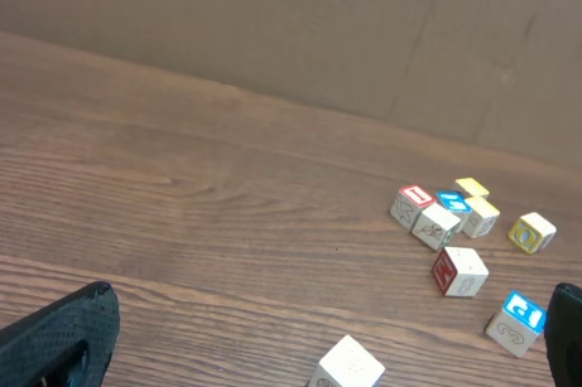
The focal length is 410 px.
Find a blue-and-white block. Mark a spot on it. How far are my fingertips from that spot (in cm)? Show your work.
Where the fingertips would meet: at (322, 306), depth ~ 9.5 cm
Blue-and-white block: at (516, 324), depth ~ 30.2 cm
Ahead = object depth - fingertip depth = 30.2 - 9.5 = 20.7 cm
Right of the fingertips ~ 14.2 cm
Down from the fingertips ~ 8.8 cm
Distance = sqrt(ahead**2 + right**2 + down**2) = sqrt(20.7**2 + 14.2**2 + 8.8**2) = 26.6 cm
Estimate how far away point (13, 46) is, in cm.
52.4
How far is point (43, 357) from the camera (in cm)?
7.1
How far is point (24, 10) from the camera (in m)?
0.56
